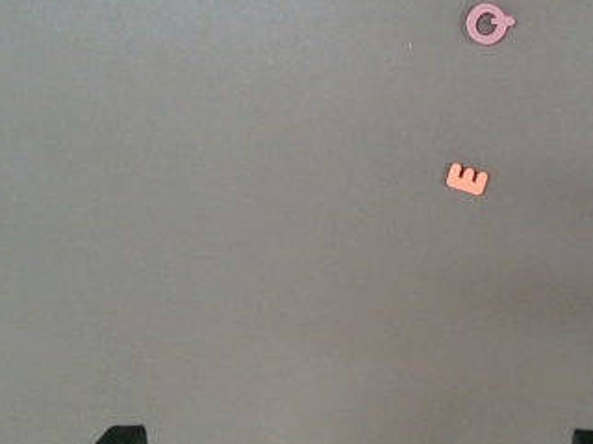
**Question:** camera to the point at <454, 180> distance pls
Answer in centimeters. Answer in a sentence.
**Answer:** The depth at the point at <454, 180> is 59.9 centimetres.

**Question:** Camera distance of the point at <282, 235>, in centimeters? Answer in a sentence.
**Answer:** Relative to the camera, the point at <282, 235> sits at a depth of 64.2 centimetres.

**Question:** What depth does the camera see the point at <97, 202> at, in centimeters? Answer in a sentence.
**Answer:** In camera coordinates, the point at <97, 202> has a depth of 66.4 centimetres.

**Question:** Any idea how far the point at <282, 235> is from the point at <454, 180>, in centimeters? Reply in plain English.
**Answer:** Straight-line distance, the point at <282, 235> to the point at <454, 180>: 15.9 centimetres.

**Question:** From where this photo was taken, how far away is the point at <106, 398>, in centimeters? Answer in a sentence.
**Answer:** The camera sees the point at <106, 398> at a depth of 70.4 centimetres.

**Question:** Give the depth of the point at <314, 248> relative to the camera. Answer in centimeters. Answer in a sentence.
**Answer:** The estimated depth of the point at <314, 248> from the camera is 63.9 centimetres.

